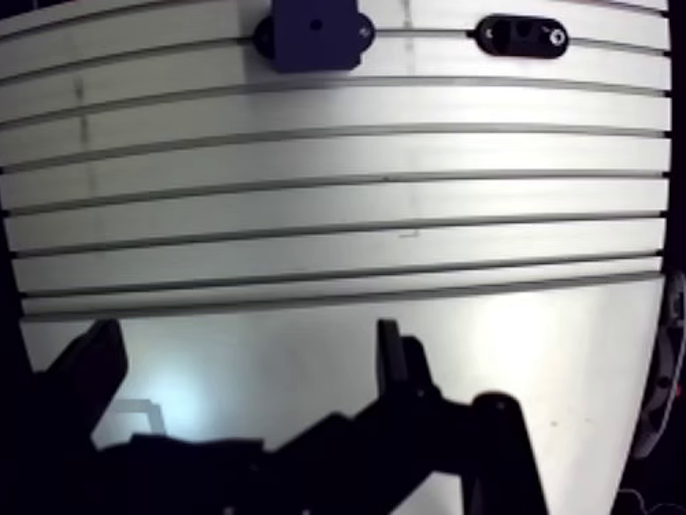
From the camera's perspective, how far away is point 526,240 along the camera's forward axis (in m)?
0.56

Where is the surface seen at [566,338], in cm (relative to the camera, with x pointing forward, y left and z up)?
(58.9, -26.9, -9.7)

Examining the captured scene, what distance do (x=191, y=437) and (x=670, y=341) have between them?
62.9cm

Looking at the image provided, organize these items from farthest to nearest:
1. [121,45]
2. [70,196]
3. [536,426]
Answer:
[536,426] > [70,196] > [121,45]

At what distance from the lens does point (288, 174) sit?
0.53 meters

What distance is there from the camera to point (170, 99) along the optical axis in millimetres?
502

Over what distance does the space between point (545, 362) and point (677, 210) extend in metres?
1.39

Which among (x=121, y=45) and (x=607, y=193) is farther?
(x=607, y=193)

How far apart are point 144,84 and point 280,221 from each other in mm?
203

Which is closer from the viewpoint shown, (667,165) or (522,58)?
(522,58)

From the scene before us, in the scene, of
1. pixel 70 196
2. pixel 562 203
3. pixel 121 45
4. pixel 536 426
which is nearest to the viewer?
pixel 121 45

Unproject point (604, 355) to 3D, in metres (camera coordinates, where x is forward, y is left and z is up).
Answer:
(0.598, -0.331, -0.122)

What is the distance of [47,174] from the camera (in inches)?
19.94

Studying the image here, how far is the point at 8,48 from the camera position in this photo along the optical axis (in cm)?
46.2

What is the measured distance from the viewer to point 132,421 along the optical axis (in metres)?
0.58

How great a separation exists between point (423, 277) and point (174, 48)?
360 mm

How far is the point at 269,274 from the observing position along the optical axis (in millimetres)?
555

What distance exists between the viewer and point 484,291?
571mm

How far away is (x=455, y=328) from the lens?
574 millimetres

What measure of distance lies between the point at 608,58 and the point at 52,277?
682mm

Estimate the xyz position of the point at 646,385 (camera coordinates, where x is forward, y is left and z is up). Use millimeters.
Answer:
(621, -420, -174)

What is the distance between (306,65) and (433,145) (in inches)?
6.52

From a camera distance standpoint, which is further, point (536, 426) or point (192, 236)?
point (536, 426)
